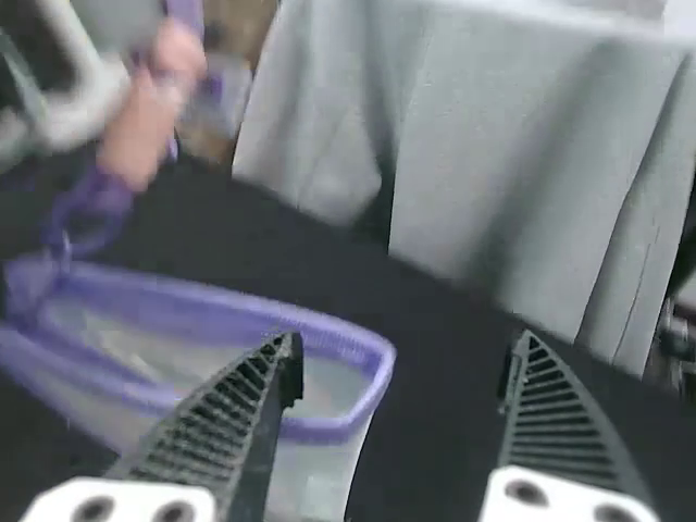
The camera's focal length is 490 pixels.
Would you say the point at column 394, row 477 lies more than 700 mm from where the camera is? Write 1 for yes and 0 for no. 0
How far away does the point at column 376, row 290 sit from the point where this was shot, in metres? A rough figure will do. approximately 0.48 m
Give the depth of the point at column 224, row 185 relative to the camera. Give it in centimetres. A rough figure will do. approximately 59 cm
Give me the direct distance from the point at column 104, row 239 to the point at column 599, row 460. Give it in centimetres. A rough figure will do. approximately 49 cm
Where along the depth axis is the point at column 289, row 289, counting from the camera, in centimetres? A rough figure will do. approximately 46 cm
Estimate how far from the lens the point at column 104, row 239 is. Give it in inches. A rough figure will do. approximately 19 in
